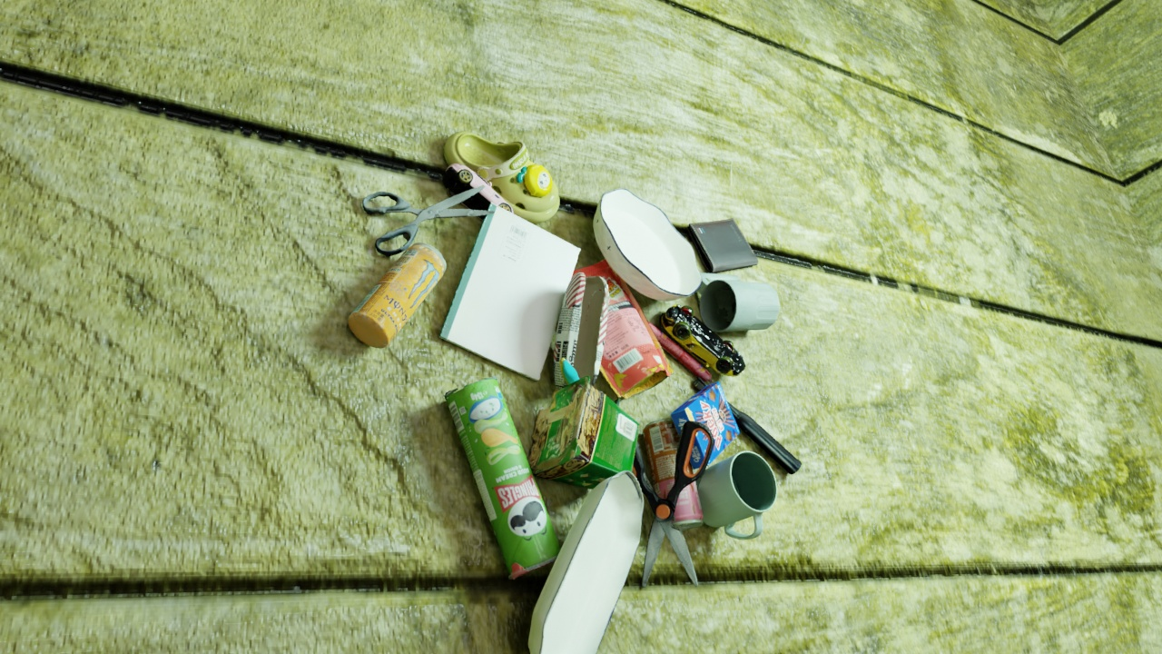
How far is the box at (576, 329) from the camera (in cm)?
113.2
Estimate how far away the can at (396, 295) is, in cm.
104.6
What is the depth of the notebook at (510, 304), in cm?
113.8
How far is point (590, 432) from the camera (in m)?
1.014
